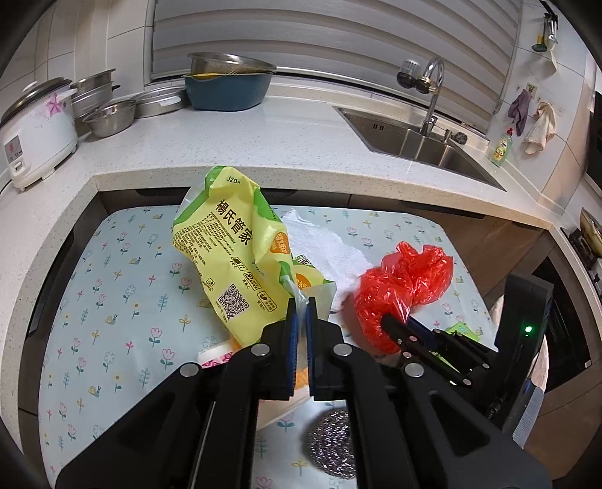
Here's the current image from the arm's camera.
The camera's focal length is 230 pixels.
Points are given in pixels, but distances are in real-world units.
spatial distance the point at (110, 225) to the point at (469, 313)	61.9 cm
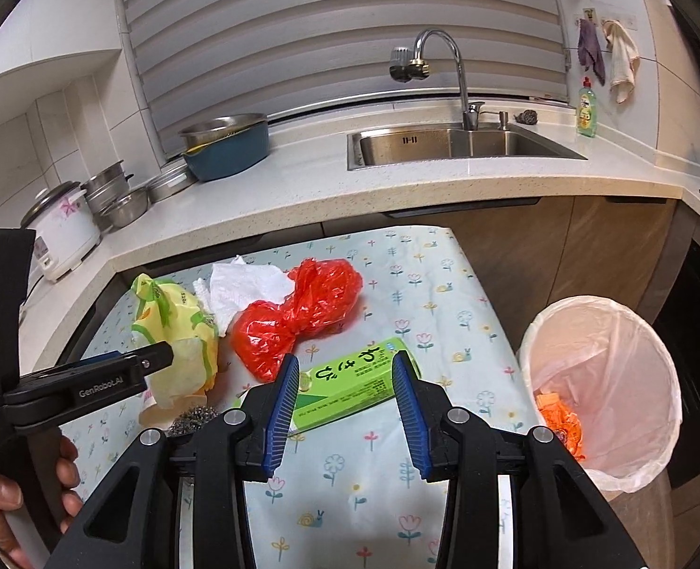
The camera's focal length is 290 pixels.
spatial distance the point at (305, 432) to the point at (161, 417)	15.0 cm
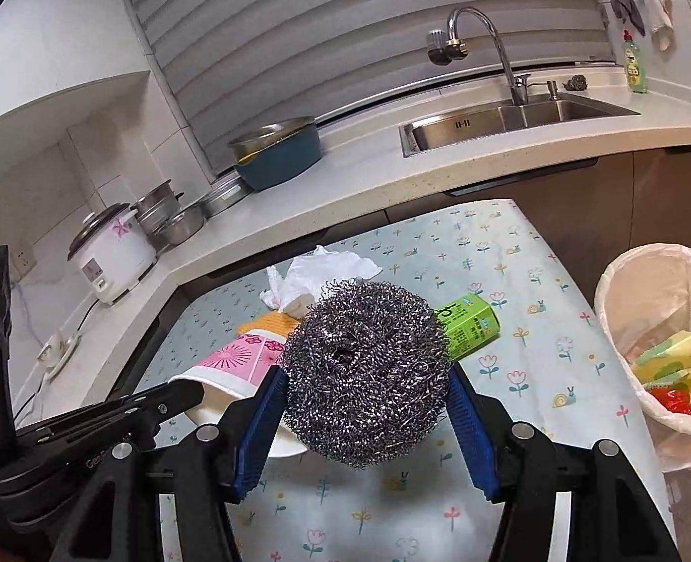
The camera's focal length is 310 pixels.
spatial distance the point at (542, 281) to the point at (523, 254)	5.3 cm
